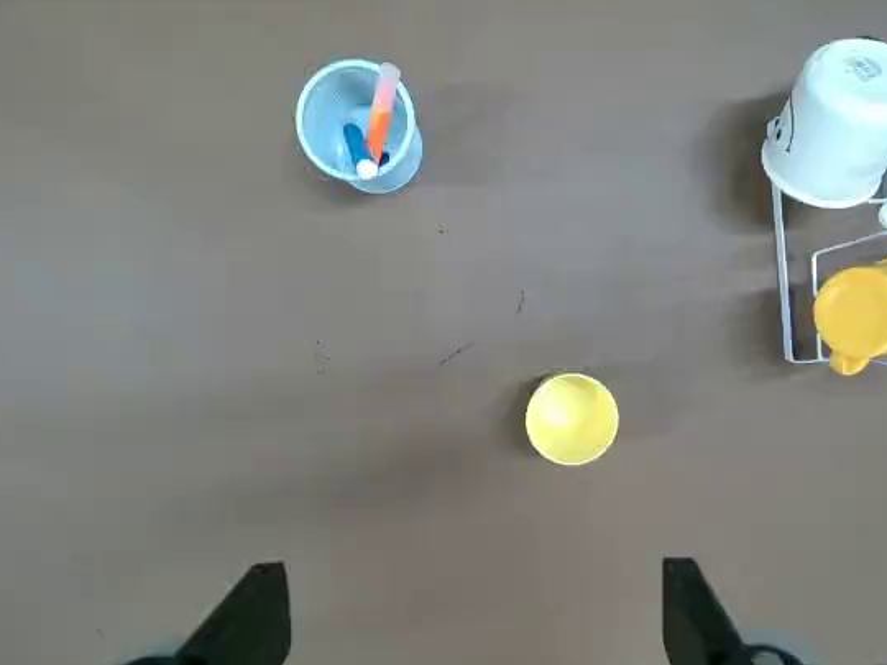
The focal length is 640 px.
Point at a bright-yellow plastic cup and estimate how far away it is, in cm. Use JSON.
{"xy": [570, 414], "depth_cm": 54.3}
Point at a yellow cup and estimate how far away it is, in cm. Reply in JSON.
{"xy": [884, 307], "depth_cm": 43.5}
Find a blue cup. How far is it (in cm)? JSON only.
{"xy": [337, 94], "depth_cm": 50.8}
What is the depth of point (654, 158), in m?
0.579
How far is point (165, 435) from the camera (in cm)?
59.8
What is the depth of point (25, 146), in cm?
56.8
